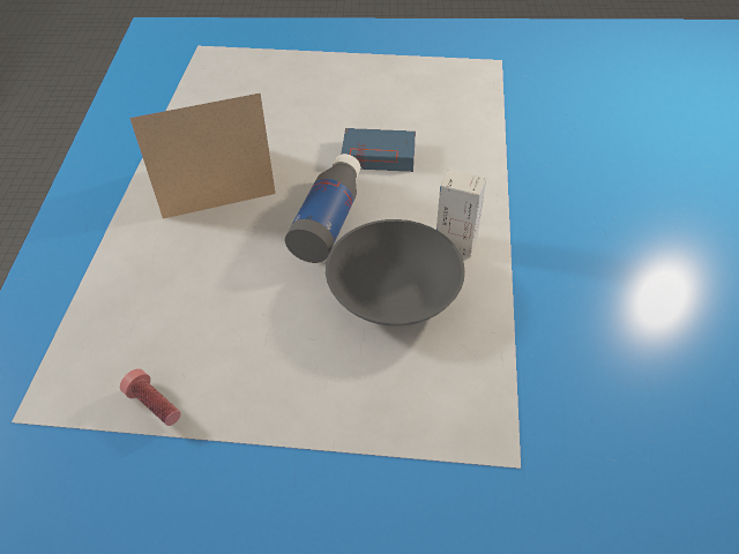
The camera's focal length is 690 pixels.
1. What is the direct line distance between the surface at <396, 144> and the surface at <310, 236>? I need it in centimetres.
18.7
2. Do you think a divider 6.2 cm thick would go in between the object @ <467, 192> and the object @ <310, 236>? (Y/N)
Y
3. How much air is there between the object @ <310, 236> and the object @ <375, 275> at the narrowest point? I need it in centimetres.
0.7
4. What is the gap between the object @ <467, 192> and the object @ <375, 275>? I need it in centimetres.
0.6
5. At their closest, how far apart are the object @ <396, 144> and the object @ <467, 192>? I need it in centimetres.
9.8
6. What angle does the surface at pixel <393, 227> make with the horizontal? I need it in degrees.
62
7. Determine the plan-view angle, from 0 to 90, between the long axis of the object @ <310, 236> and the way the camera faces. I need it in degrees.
18
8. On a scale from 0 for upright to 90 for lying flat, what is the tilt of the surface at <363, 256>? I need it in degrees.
51
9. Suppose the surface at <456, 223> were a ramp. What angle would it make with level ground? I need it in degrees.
90
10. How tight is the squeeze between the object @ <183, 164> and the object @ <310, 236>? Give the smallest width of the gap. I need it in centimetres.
4.8
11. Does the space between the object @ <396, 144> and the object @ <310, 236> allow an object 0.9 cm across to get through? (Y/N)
Y
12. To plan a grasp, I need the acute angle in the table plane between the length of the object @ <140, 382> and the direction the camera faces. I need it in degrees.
49
